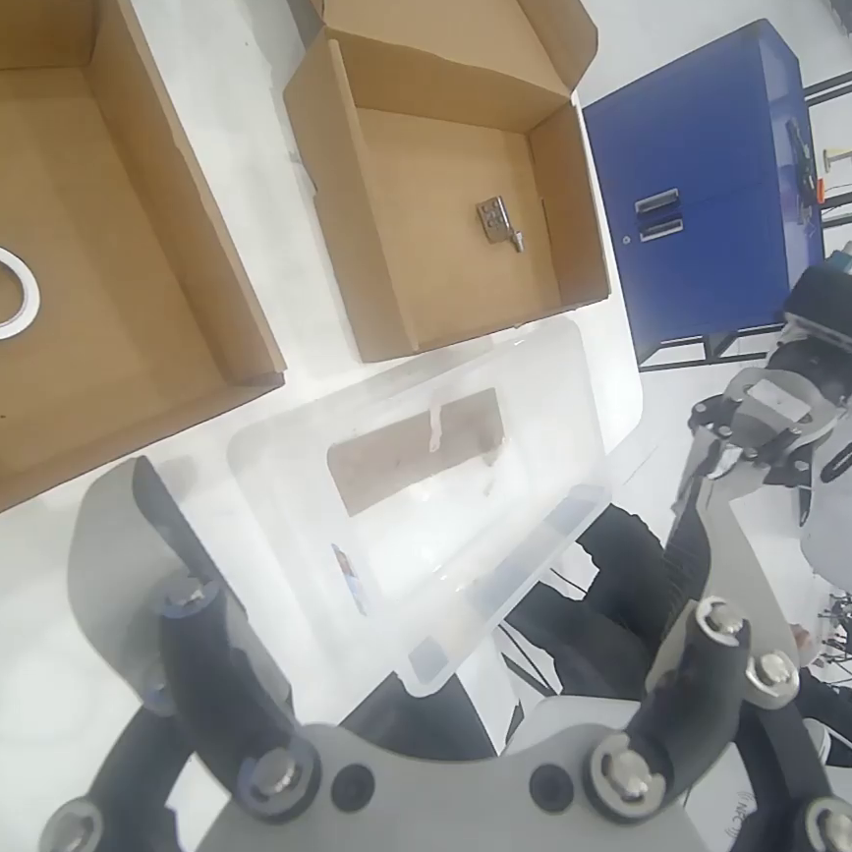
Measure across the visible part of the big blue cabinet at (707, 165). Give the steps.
Actual size ≈ 64.7 cm
Edge pixels: (684, 55), (742, 332)
Apparent size = √((742 − 684)² + (332 − 55)²) = 283 px
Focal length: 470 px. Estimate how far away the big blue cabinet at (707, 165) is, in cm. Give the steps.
Distance from the camera = focal length × actual size / apparent size = 470 × 64.7 / 283 = 107.5 cm
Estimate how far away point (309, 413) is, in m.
0.364
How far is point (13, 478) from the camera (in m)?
0.236
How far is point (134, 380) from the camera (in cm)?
27.6
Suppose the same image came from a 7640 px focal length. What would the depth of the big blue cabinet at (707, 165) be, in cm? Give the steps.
Distance from the camera = focal length × actual size / apparent size = 7640 × 64.7 / 283 = 1746.7 cm
